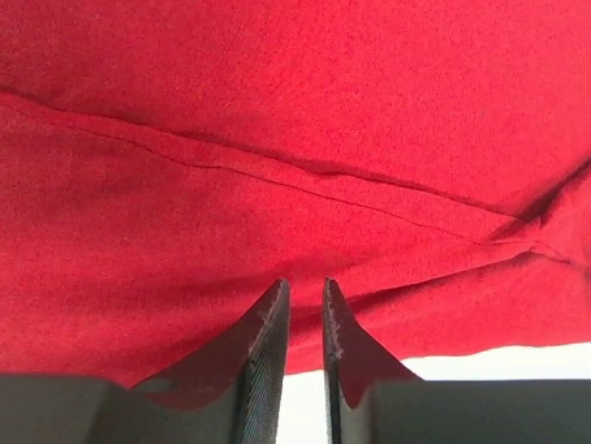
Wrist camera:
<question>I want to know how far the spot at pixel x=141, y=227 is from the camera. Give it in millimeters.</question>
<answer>183</answer>
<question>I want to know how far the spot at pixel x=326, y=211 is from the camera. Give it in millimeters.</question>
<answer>218</answer>
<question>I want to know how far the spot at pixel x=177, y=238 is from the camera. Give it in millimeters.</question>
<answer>191</answer>
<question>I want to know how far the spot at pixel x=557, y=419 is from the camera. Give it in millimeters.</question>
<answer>31</answer>
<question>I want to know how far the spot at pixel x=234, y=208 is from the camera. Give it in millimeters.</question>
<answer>198</answer>
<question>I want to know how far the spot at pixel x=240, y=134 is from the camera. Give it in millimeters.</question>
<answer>191</answer>
